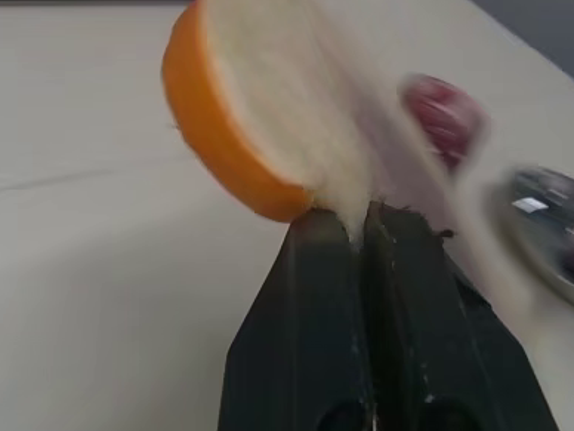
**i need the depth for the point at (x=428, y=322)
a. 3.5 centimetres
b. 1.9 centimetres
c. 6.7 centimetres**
c

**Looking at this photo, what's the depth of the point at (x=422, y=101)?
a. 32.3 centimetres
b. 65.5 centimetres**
a

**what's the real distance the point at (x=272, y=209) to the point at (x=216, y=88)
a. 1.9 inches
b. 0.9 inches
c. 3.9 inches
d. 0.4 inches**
b

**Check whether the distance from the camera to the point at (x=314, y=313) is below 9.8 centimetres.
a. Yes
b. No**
a

